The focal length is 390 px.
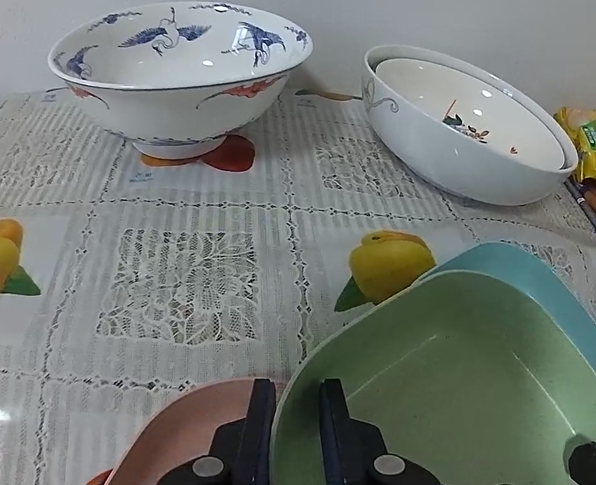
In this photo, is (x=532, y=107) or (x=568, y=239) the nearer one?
(x=568, y=239)

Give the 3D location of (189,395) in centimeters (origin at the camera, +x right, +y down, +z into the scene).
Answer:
(-4.0, 5.5, 13.2)

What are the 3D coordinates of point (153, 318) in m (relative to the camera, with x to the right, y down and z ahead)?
(-0.070, 0.035, 0.178)

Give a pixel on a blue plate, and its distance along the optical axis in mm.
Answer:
[555,295], 208 mm

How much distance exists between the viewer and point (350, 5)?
321 mm

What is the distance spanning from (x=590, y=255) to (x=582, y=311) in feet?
0.376

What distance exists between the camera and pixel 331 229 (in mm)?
241

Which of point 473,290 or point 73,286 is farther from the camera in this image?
point 73,286

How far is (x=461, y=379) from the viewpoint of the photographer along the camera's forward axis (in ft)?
0.464

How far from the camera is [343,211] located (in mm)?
254

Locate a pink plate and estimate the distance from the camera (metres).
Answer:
(174, 441), 0.124 metres

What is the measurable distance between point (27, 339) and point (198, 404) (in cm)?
10.2

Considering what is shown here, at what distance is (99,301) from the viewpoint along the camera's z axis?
0.179 meters

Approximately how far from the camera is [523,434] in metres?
0.129

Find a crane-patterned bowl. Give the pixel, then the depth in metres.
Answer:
[181, 72], 0.303 metres

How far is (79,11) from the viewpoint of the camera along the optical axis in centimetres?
27.7

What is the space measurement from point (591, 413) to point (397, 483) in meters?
0.125

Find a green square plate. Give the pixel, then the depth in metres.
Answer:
[461, 410], 0.134 metres

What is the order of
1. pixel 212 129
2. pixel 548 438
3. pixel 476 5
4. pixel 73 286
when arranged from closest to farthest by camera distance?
pixel 548 438
pixel 73 286
pixel 212 129
pixel 476 5

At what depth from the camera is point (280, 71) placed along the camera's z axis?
0.678 ft

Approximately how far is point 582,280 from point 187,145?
0.320m
